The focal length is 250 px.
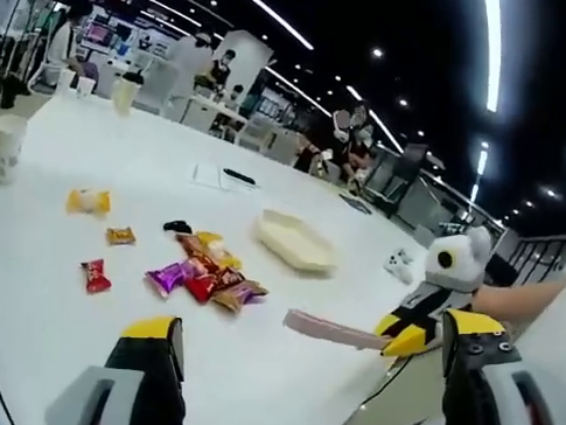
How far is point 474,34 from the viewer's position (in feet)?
4.754

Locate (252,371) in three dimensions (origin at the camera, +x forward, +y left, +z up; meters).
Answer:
(0.228, 0.037, -0.173)

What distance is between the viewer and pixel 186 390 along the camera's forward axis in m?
0.170

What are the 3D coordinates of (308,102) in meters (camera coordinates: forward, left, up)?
(5.409, -0.566, 2.603)

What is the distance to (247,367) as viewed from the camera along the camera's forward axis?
0.759 feet

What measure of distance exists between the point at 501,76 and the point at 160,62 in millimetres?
3078

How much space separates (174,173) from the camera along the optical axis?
562 millimetres

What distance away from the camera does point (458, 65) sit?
2132mm

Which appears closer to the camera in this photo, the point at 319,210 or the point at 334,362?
the point at 334,362

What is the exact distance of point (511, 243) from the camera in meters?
4.295

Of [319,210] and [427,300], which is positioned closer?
[427,300]

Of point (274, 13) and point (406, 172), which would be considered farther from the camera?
point (274, 13)

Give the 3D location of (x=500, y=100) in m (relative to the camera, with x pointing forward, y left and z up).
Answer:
(1.826, -2.516, 1.309)

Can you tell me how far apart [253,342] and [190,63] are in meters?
2.406

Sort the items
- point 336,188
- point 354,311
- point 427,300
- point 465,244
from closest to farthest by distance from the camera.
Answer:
point 465,244 < point 427,300 < point 354,311 < point 336,188

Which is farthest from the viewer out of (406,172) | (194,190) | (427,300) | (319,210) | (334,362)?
(406,172)

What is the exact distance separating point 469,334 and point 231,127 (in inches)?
135.21

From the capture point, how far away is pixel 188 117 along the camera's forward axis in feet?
8.587

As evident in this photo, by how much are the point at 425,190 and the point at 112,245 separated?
6.034 meters

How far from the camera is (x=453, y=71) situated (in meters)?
2.319

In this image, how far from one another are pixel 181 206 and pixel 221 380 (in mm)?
341

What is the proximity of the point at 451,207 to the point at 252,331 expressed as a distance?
19.938 feet

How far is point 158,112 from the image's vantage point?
1676 millimetres
